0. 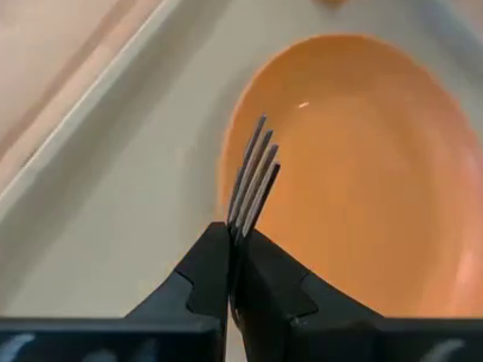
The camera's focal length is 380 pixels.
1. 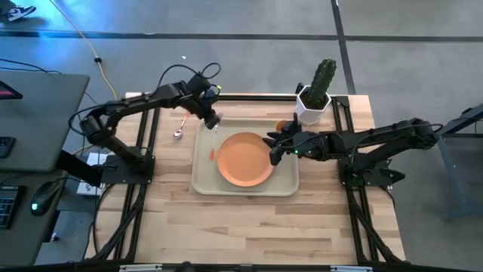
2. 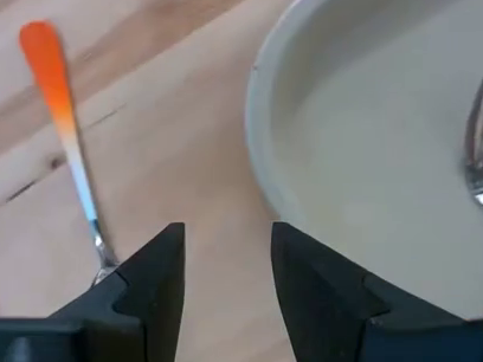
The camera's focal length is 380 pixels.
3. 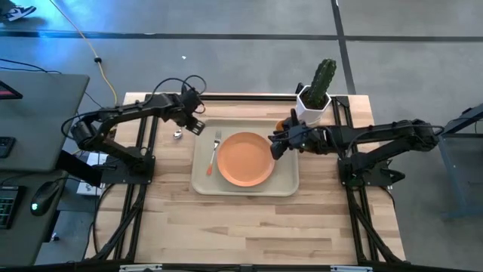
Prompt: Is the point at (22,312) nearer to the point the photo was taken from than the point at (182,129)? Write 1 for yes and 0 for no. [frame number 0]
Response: 1

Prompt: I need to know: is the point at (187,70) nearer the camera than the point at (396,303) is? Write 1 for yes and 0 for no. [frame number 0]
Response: 1

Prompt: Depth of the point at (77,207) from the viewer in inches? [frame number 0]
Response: about 8.5 inches

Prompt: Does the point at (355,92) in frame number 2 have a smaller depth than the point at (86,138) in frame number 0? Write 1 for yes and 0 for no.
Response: 1

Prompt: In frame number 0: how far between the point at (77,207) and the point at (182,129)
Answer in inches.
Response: about 3.4 inches

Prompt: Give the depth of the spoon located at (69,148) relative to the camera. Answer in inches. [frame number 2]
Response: about 6.9 inches

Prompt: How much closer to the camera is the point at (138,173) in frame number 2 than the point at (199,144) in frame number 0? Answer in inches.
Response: 3.1 inches

